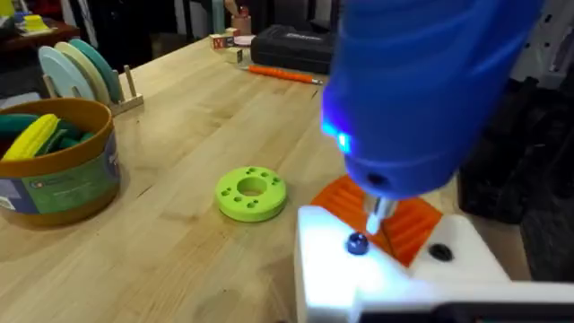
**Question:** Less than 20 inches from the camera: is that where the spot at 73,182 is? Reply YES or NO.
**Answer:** YES

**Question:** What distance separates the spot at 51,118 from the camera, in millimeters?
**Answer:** That's 362 millimeters.

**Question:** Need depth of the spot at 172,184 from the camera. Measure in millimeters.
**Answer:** The spot at 172,184 sits about 433 millimeters away.

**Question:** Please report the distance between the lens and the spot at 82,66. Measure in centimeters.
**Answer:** 50.3 centimeters from the camera.

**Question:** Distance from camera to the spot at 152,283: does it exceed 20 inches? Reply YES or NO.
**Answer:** NO

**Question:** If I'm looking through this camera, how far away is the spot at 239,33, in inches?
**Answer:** The depth is 38.5 inches.

